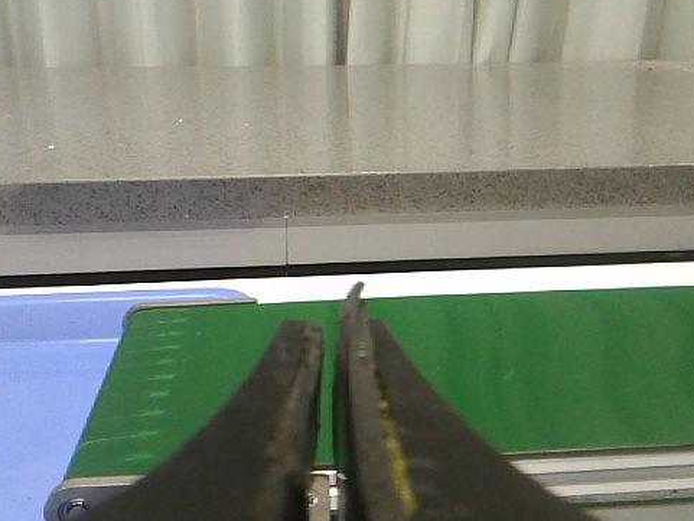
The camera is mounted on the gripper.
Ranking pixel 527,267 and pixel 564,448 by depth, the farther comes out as pixel 527,267.
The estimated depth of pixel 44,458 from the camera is 410 mm.
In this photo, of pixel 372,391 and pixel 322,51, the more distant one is pixel 322,51.
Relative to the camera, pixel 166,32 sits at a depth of 1124 mm.
